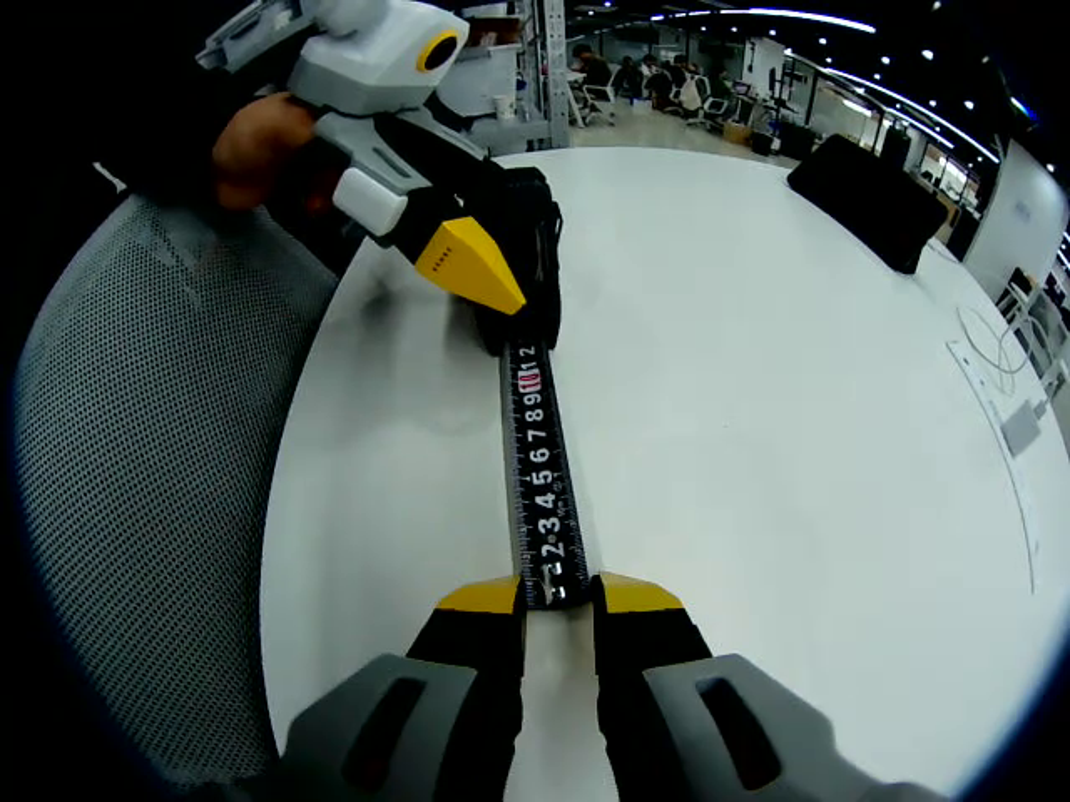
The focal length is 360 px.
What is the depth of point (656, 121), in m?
3.258
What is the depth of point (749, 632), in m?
0.105
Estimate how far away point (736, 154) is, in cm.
255.9
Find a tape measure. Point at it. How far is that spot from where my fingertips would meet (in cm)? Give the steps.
Where the fingertips would meet: at (559, 573), depth ≈ 12.5 cm
Tape measure: at (544, 518), depth ≈ 12.7 cm
Ahead = object depth - fingertip depth = 12.7 - 12.5 = 0.2 cm
Right of the fingertips ≈ -0.6 cm
Down from the fingertips ≈ -2.2 cm
Total distance = sqrt(ahead^2 + right^2 + down^2) = sqrt(0.2^2 + (-0.6)^2 + (-2.2)^2) = 2.3 cm
